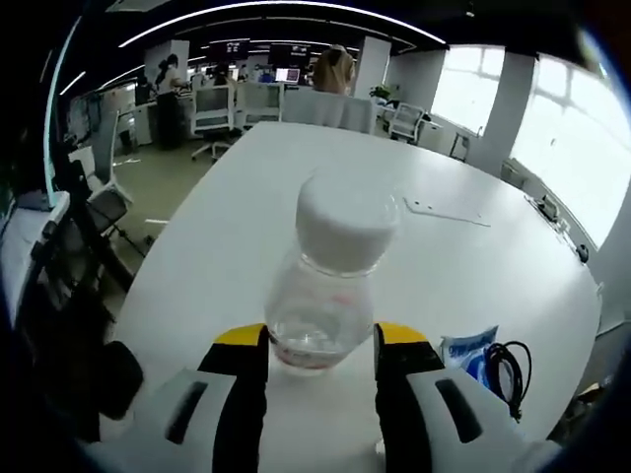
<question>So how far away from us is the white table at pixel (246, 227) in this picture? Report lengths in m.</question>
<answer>The white table at pixel (246, 227) is at a depth of 0.295 meters.</answer>
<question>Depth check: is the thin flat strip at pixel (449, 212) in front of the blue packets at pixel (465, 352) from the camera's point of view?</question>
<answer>no</answer>
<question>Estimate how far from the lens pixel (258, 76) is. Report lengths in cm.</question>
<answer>From where the picture was taken, pixel (258, 76) is about 243.1 centimeters away.</answer>
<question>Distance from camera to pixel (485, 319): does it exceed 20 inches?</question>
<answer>no</answer>
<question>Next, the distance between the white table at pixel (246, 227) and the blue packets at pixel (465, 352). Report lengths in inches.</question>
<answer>The direct distance between the white table at pixel (246, 227) and the blue packets at pixel (465, 352) works out to 13.3 inches.</answer>
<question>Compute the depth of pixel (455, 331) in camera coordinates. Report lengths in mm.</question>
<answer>Seen from the camera, pixel (455, 331) lies at a depth of 210 millimeters.</answer>
